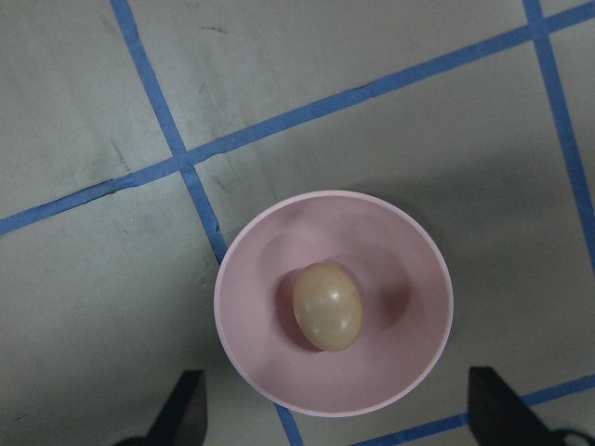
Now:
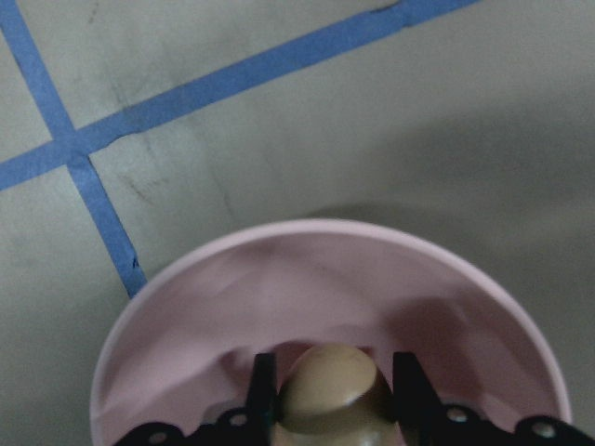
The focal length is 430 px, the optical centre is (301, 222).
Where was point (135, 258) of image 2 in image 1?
[217, 226]
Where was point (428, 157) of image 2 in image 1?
[385, 165]
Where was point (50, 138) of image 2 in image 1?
[171, 156]
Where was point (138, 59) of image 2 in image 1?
[225, 112]
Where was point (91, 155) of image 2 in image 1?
[195, 165]
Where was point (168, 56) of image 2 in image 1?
[243, 111]
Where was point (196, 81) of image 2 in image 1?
[258, 124]
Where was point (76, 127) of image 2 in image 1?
[187, 149]
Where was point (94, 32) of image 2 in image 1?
[201, 97]
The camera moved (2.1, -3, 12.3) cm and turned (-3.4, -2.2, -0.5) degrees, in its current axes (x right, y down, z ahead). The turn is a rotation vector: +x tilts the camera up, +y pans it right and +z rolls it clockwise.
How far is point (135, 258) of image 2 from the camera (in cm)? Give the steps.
Same point in image 1: (217, 226)
Lens distortion: small
Corrected for the turn = (217, 226) rotated by (3.4, 2.2, 0.5) degrees = (234, 200)
Disparity in x = 234 - 135 = 99 px
Pixels from centre = 234 - 301 = -67 px
Depth = (focal length × move right - pixels from centre × move ahead) / disparity = (430 × 2.1 - (-67) × 12.3) / 99 = (903 - (-824.1)) / 99 = 1727.1 / 99 = 17.4 cm
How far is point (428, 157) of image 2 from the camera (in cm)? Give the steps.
Same point in image 1: (385, 165)
Lens distortion: small
Corrected for the turn = (385, 165) rotated by (3.4, 2.2, 0.5) degrees = (404, 139)
Disparity in x = 404 - 428 = -24 px
Pixels from centre = 404 - 301 = 103 px
Depth = (focal length × move right - pixels from centre × move ahead) / disparity = (430 × 2.1 - 103 × 12.3) / (-24) = (903 - 1266.9) / (-24) = -363.9 / (-24) = 15.2 cm
